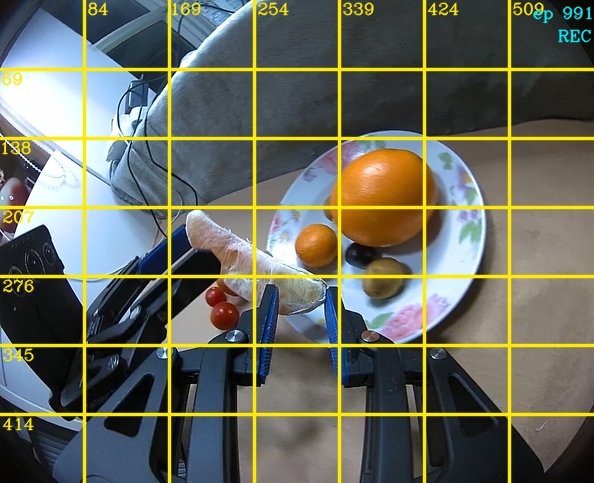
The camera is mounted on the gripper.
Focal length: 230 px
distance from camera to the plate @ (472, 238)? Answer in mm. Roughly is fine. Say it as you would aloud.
One hundred seven millimetres.
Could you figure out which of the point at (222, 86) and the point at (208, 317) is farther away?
The point at (208, 317).
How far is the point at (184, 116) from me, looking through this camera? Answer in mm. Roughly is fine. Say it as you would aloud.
Two hundred fifteen millimetres.
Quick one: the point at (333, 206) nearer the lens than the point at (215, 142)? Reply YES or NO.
YES.
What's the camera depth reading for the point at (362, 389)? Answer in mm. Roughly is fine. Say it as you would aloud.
One hundred thirty-one millimetres.
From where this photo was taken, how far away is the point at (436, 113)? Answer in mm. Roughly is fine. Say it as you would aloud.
One hundred fifty-nine millimetres.
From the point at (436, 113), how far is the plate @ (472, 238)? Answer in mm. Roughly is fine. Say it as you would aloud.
One hundred twenty-seven millimetres.
